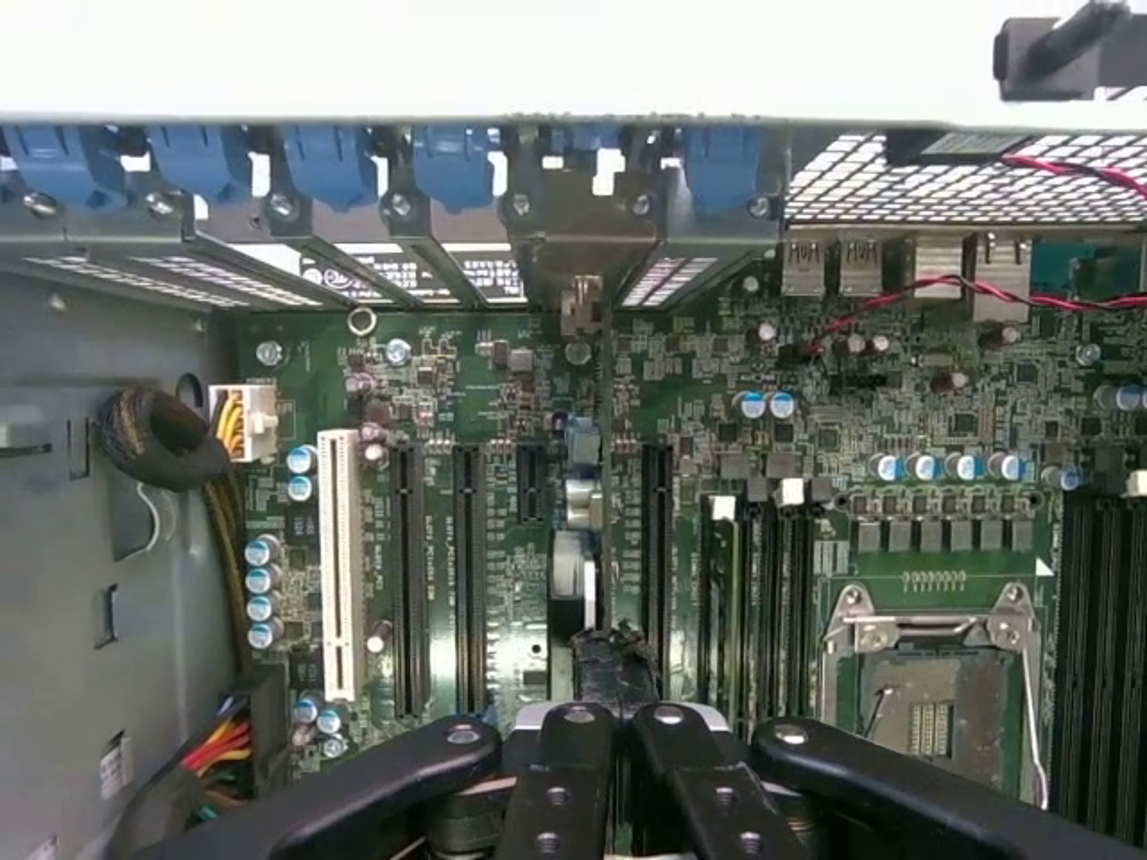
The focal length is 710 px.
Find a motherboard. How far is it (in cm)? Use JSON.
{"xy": [818, 511], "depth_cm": 22.4}
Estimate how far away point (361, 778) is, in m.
0.09
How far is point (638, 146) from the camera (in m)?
0.12
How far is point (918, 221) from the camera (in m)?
0.19
